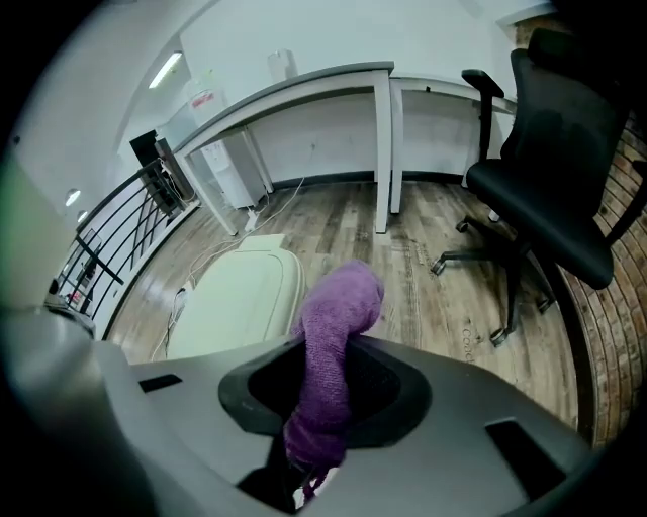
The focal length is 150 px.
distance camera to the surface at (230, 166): 107.9 centimeters.
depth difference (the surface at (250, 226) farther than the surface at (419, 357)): 105.0 centimeters.
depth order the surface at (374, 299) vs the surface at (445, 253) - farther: The surface at (445, 253).
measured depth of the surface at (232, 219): 133.5 centimeters.
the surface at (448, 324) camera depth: 44.7 centimeters.
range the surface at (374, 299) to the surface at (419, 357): 5.3 centimeters.
